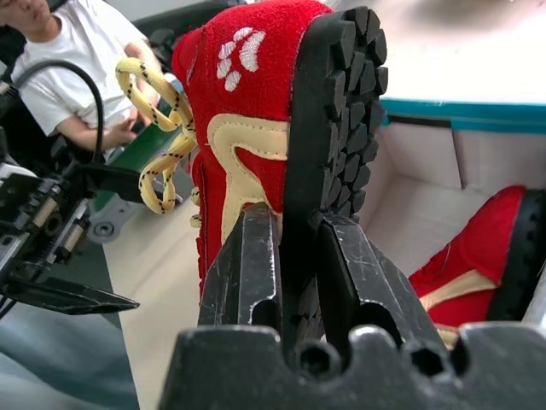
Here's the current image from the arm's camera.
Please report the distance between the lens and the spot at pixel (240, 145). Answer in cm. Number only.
9.7

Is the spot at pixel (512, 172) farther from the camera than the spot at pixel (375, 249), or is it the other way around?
spot at pixel (512, 172)

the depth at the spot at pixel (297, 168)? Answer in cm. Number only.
9.2

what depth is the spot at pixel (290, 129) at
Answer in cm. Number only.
9.1

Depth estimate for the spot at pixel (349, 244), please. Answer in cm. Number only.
7.8

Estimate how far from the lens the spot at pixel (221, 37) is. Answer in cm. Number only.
9.3

